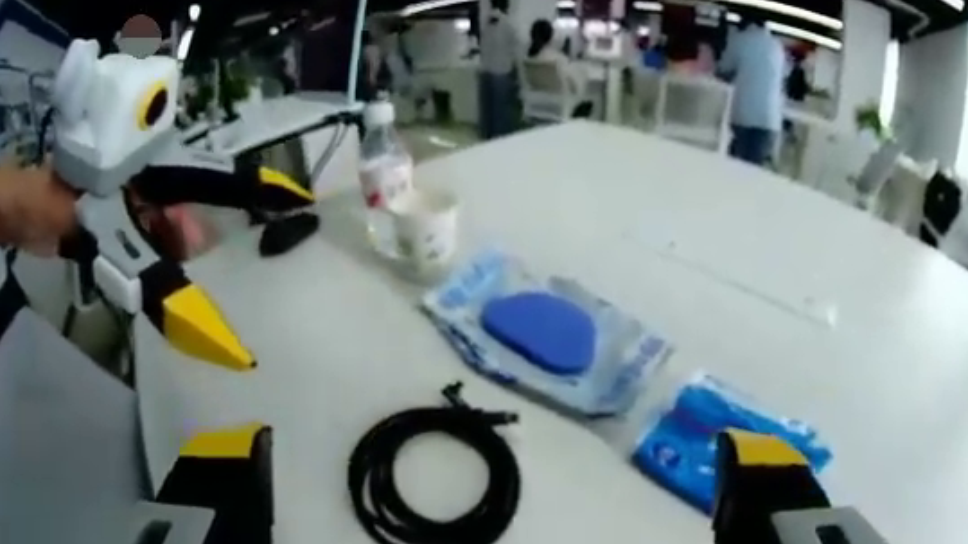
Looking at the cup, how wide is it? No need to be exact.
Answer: I'd put it at 0.06 m.
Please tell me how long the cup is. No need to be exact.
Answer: close to 0.10 m
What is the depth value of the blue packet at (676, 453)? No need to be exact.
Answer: It's roughly 0.21 m from the lens.
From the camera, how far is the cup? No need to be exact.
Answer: The cup sits about 0.36 m away.
